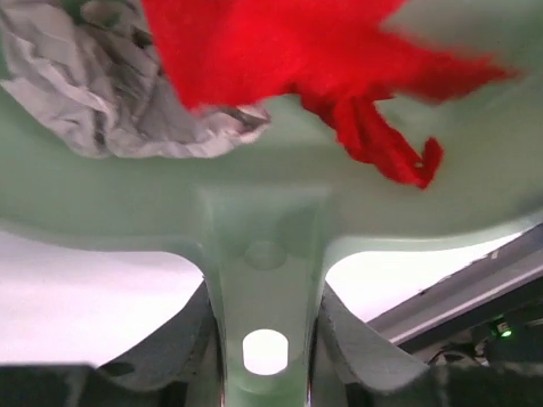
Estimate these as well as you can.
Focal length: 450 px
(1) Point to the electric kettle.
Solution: I can't answer that: there isn't an electric kettle in the photo.
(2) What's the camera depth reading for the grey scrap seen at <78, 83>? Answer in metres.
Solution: I'd say 0.087m.
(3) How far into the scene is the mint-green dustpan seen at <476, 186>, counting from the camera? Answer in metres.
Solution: It's about 0.093m away.
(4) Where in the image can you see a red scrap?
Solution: <283, 21>
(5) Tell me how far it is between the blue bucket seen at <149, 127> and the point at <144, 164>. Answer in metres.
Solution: I don't see the blue bucket anywhere in the frame.
